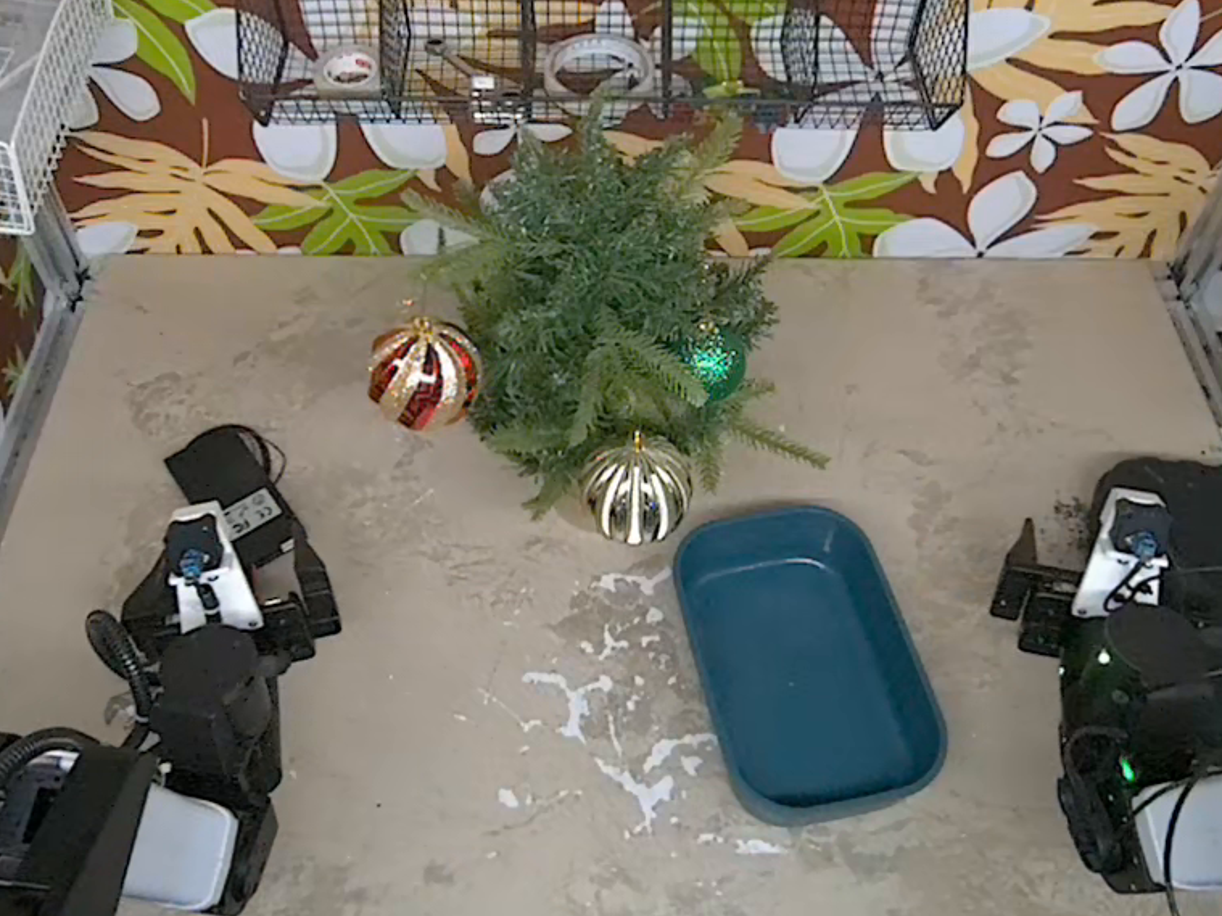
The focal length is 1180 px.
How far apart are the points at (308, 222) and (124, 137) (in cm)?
19.5
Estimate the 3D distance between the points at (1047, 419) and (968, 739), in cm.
34.4
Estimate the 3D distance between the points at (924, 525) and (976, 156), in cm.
38.2
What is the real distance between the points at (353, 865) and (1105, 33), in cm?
94.0
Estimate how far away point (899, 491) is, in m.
1.06
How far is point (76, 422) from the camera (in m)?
1.13
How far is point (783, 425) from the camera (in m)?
1.11
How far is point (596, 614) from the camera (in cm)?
98.3
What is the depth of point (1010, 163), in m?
1.18
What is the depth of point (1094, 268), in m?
1.26
